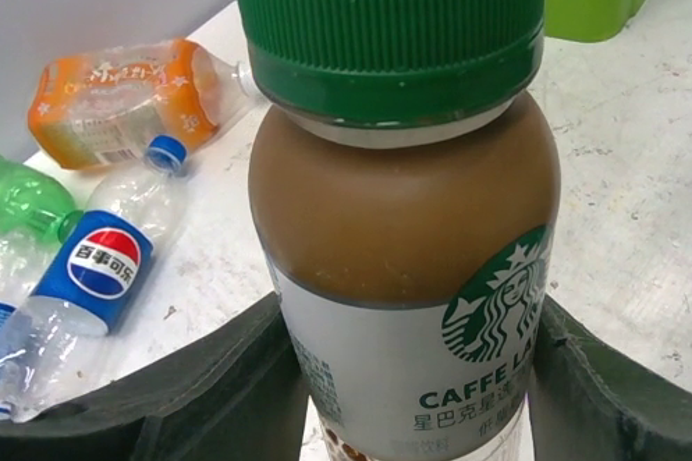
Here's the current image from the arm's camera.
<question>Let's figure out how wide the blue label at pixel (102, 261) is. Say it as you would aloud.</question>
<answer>Two inches.</answer>
